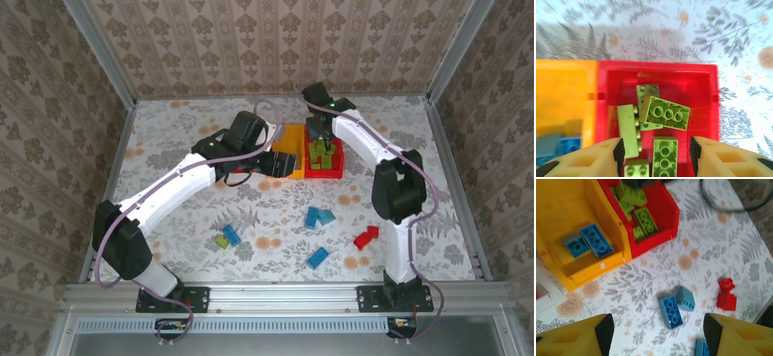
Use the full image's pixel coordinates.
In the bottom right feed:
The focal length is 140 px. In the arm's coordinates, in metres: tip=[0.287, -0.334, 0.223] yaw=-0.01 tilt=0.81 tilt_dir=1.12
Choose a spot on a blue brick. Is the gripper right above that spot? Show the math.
Blue brick: pixel (701, 349)
Where the gripper would land: (614, 311)
Offset right in the picture ~ 0.182 m
Offset up in the picture ~ -0.084 m
Picture right, in the arm's axes = (cos(yaw), sin(yaw)) = (cos(-0.01), sin(-0.01)) = (1.000, -0.010)
Picture up, in the arm's axes = (-sin(yaw), cos(yaw)) = (0.010, 1.000)
Move = offset right * picture right + offset up * picture up = 0.182 * (1.000, -0.010) + (-0.084) * (0.010, 1.000) = (0.181, -0.086) m
New position = tip + move = (0.287, -0.334) + (0.181, -0.086) = (0.468, -0.420) m
Length of the move = sqrt(0.181**2 + (-0.086)**2) = 0.200 m
Lined up (within 0.02 m)? 0.200 >= 0.02, so no
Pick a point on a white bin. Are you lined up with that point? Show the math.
White bin: pixel (545, 298)
Where the gripper would land: (614, 311)
Offset right in the picture ~ -0.103 m
Offset up in the picture ~ 0.022 m
Picture right, in the arm's axes = (cos(yaw), sin(yaw)) = (cos(-0.01), sin(-0.01)) = (1.000, -0.010)
Picture up, in the arm's axes = (-sin(yaw), cos(yaw)) = (0.010, 1.000)
Move = offset right * picture right + offset up * picture up = -0.103 * (1.000, -0.010) + 0.022 * (0.010, 1.000) = (-0.103, 0.023) m
New position = tip + move = (0.287, -0.334) + (-0.103, 0.023) = (0.184, -0.311) m
Length of the move = sqrt((-0.103)**2 + 0.023**2) = 0.106 m
Lined up (within 0.02 m)? 0.106 >= 0.02, so no
